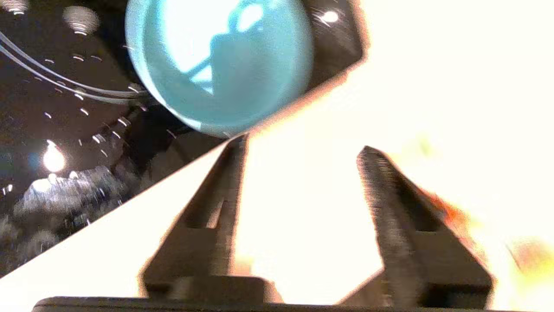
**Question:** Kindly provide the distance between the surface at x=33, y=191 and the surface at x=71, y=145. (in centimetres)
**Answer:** 5.0 cm

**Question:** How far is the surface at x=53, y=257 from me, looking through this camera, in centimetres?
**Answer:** 24.5 cm

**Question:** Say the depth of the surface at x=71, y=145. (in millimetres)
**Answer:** 244 mm

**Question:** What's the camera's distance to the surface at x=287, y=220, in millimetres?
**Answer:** 339 mm

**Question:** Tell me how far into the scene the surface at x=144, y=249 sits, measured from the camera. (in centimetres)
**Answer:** 27.3 cm

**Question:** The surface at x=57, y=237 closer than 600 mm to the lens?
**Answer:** Yes

